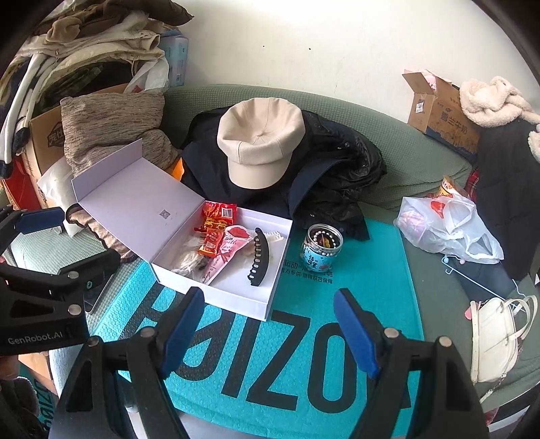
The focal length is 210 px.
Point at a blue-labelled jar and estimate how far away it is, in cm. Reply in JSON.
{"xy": [323, 242], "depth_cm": 40.2}
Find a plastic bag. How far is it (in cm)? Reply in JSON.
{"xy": [441, 224], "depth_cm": 43.5}
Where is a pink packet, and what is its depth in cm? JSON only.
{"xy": [237, 236], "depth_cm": 42.5}
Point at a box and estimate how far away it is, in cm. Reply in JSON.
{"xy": [134, 199], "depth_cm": 36.3}
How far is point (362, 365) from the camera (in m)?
0.067
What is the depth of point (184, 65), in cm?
60.1
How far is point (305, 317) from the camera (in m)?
0.338
